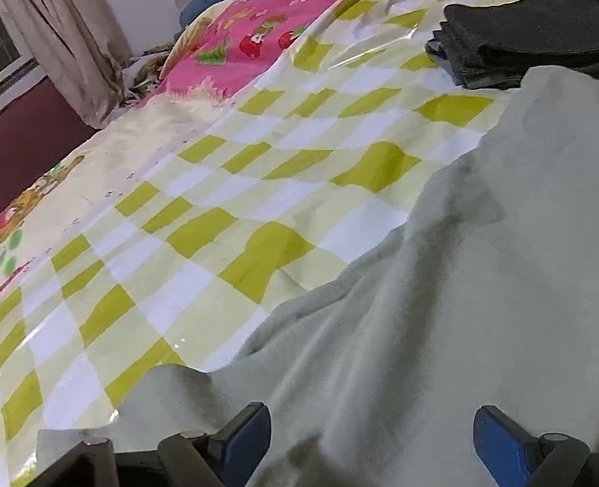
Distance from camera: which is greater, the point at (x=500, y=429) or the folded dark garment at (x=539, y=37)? The folded dark garment at (x=539, y=37).
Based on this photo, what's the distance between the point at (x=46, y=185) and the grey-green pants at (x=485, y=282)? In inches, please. 40.0in.
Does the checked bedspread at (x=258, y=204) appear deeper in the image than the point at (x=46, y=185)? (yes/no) No.
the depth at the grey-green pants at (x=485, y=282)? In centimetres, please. 19.8cm.
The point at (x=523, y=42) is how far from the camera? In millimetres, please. 360mm.
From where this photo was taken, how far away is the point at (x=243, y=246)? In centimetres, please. 32.5cm.
